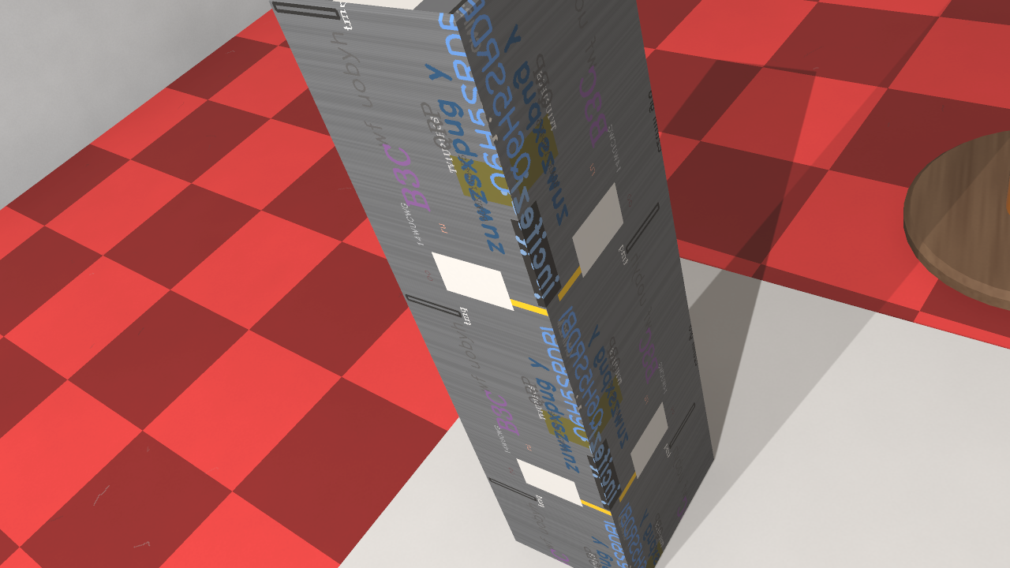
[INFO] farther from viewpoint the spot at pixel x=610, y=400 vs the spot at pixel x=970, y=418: spot at pixel x=970, y=418
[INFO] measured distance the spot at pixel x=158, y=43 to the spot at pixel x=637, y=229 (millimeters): 413
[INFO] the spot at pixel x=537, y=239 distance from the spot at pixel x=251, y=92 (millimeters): 381
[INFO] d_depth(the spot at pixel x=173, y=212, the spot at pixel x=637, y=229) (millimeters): 245
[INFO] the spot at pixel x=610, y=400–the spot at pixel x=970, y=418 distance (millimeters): 122
